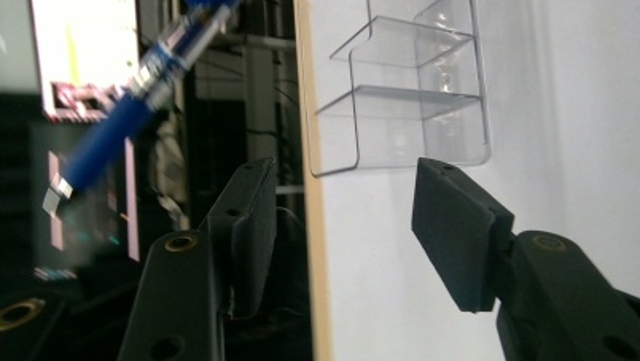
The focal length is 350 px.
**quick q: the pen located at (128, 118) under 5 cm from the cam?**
No

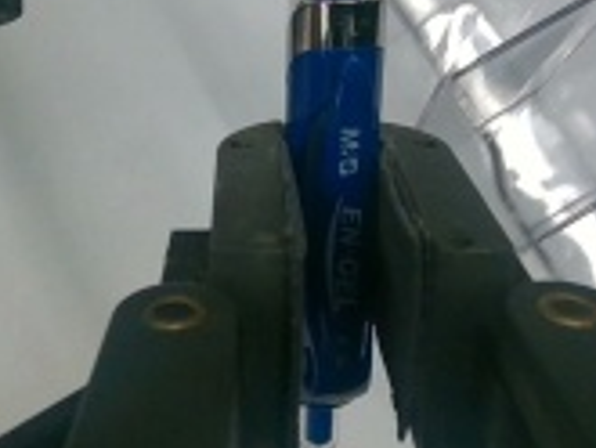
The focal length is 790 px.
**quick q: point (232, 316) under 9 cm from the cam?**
Yes

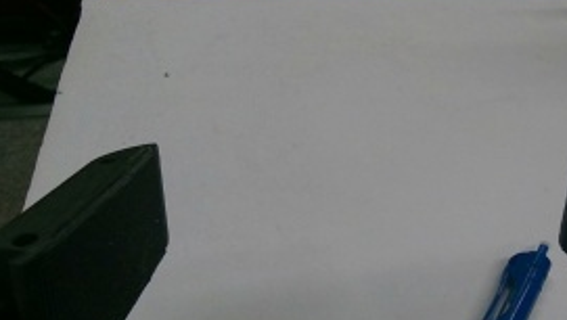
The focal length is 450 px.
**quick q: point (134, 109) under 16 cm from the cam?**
No

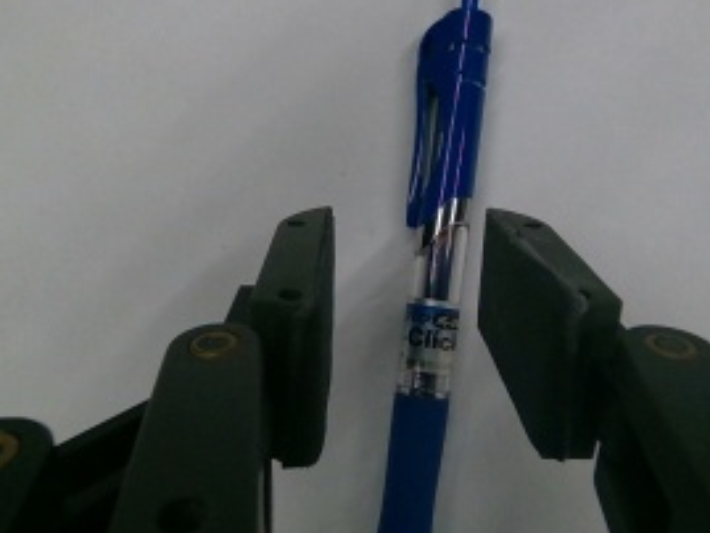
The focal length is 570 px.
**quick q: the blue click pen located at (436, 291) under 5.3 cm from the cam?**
No

